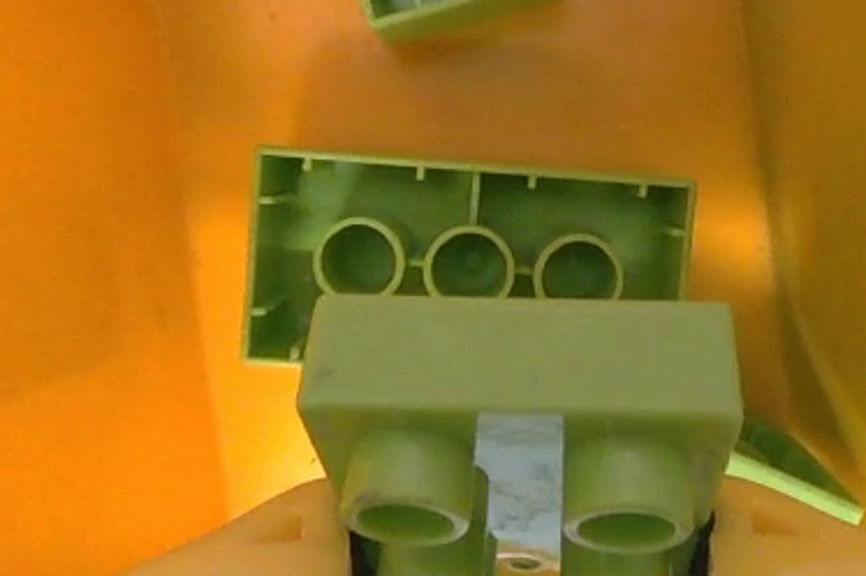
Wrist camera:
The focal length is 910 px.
In the gripper's frame of reference, is the held lime brick at (519,396) up or down from the jaws' axis, and how much, in centimeters? Format: JSON Count down as positive.
=> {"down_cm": -3.0}
How much distance separates the camera from the held lime brick at (519,396), in centimeters? Format: JSON
=> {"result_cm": 6.6}
distance left right from fingers to the held lime brick at (519,396), in centimeters? Format: JSON Positive means right.
=> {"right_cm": -0.1}
